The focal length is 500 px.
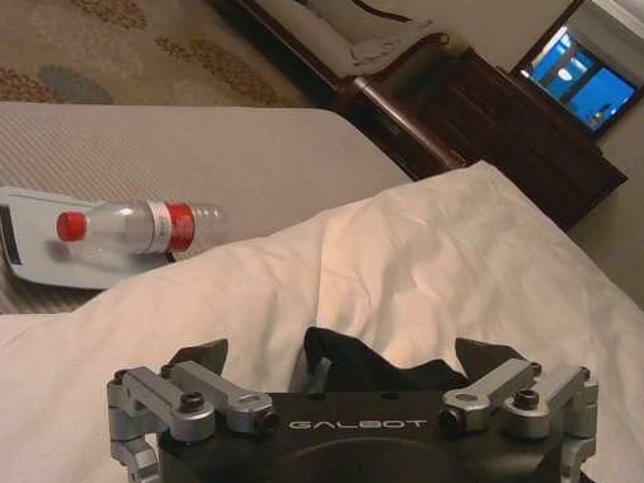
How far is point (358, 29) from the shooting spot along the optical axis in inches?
136.21

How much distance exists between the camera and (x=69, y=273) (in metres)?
0.51

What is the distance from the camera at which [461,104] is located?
2.95 m

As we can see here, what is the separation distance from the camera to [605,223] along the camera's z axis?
10.550 feet

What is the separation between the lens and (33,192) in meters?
0.57

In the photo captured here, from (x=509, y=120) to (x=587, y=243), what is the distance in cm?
105.3

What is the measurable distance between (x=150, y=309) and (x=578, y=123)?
3.38 metres

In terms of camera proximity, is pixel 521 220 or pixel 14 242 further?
pixel 521 220

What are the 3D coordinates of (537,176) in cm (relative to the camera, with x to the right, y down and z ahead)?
(123.2, -37.3, 286.2)

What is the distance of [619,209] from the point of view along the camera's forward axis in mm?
3165

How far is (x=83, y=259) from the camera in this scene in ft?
1.77

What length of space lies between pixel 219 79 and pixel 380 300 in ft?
7.43

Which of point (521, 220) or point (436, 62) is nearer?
point (521, 220)

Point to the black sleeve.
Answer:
(380, 374)

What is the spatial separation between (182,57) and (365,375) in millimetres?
2400

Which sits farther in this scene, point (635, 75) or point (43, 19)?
point (635, 75)

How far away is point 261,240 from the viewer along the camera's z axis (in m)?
0.51

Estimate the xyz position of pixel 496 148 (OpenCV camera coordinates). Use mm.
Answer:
(1014, -544, 2921)
